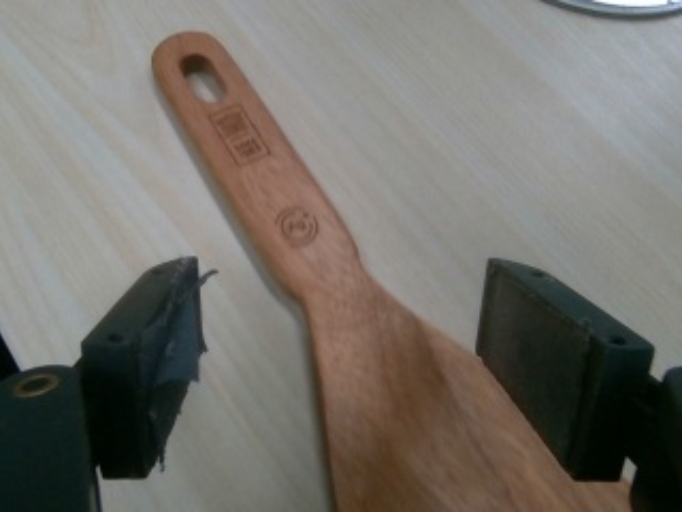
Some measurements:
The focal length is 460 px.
**Question:** Let me check the distance from the spot at [442, 86] to the spot at [608, 395]. (Unit: mm) Reply in plain English.
**Answer:** It's about 121 millimetres.

**Question:** From the camera, how far is the spot at [442, 86] in mm? Reply in plain English.
**Answer:** It's roughly 163 millimetres from the lens.

**Question:** How far back from the lens is the spot at [263, 346] in mm? Reply in plain English.
**Answer:** 121 millimetres or so.

**Question:** What's the camera's distance to the spot at [363, 342] in mm? Reply in plain English.
**Answer:** I'd estimate 124 millimetres.

